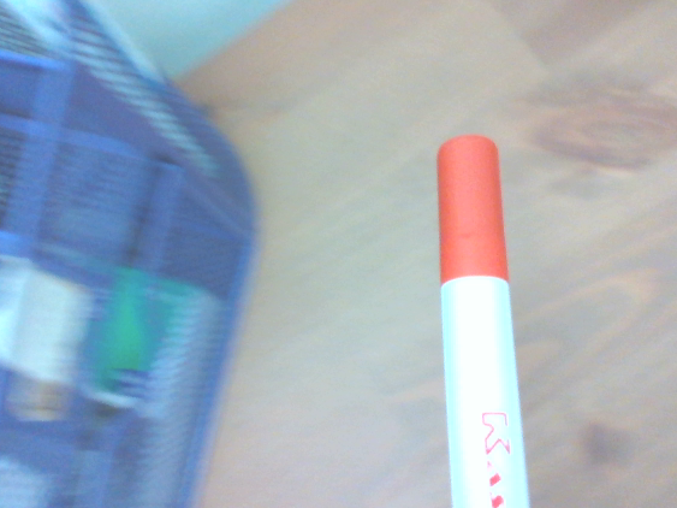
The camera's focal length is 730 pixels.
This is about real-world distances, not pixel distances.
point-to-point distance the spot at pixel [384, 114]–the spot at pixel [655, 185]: 9 cm
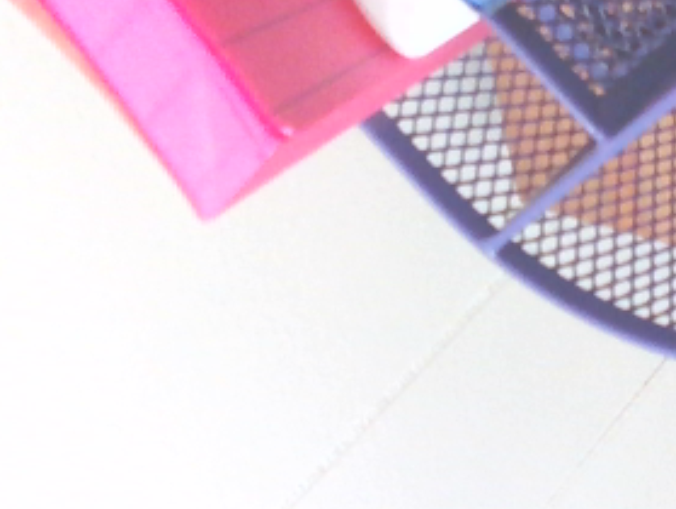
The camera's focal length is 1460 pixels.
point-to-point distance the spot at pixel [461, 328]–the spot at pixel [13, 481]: 16 cm
